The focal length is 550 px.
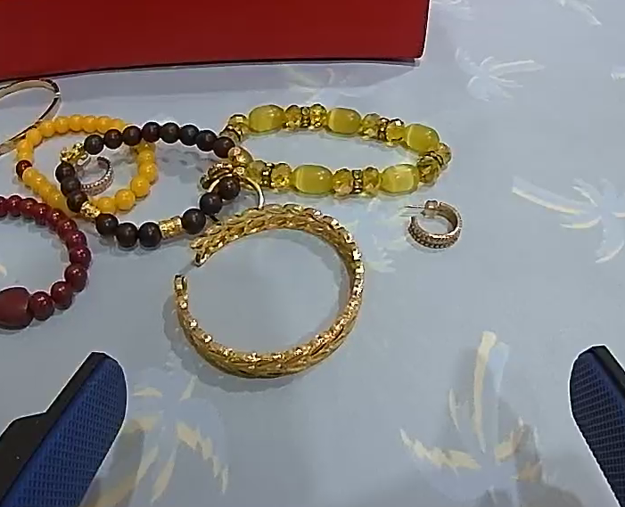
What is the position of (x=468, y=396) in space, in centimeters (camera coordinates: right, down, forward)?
(4.2, 3.9, 14.3)

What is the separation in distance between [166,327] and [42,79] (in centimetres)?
17.1

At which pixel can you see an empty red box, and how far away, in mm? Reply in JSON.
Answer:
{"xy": [204, 26], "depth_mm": 231}

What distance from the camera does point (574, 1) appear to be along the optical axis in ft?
0.99

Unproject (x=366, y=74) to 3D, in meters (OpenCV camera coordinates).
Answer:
(0.024, -0.081, 0.240)

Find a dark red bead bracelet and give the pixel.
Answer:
(12, 262)

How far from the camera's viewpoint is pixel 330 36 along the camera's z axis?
23.7 centimetres

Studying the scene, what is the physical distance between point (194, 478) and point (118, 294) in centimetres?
6.6

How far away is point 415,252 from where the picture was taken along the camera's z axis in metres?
0.18

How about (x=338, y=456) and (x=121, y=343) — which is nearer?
(x=338, y=456)

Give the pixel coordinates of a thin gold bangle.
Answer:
(5,119)

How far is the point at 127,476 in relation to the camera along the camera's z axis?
13.1cm

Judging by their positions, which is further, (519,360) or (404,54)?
(404,54)

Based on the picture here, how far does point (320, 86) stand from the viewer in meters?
0.23

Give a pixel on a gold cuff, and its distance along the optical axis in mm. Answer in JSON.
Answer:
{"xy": [271, 298], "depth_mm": 167}

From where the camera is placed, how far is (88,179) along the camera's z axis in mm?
204

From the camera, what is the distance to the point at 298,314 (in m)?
0.16

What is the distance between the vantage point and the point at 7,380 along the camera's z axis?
0.15m

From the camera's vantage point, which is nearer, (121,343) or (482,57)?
(121,343)

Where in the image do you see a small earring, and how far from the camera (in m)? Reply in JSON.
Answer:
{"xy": [433, 226], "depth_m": 0.183}
